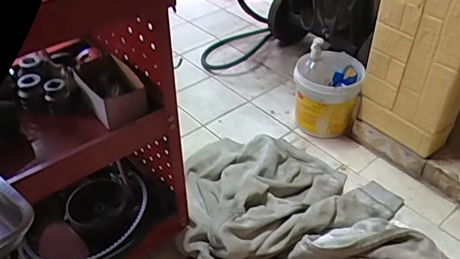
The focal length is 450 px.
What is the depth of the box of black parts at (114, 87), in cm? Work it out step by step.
Endpoints: (96, 57), (129, 122)
Actual size ≈ 13.7 cm
Size in pixels = √((129 - 96)² + (122 - 57)²) = 73 px
Distance = focal length × actual size / size in pixels = 450 × 13.7 / 73 = 84.5 cm
